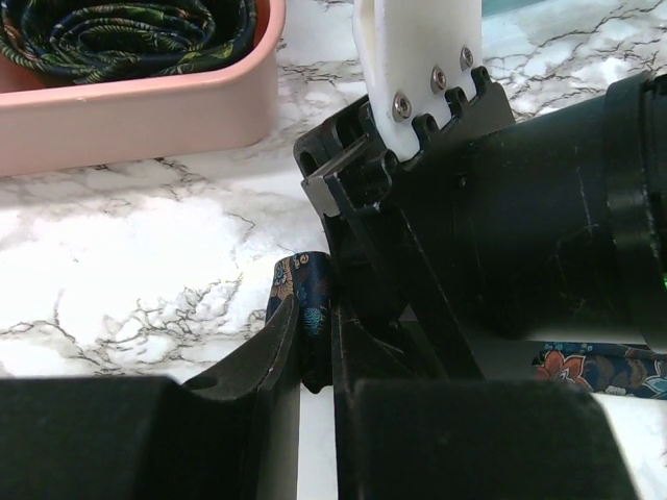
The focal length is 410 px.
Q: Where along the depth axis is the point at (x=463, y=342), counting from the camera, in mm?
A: 93
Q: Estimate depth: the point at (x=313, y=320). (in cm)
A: 12.7
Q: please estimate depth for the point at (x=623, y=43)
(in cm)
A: 24.0
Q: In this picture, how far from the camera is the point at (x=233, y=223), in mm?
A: 215
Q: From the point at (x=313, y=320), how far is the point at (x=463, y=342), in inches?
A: 1.9
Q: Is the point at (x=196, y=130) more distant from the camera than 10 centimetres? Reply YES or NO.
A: YES
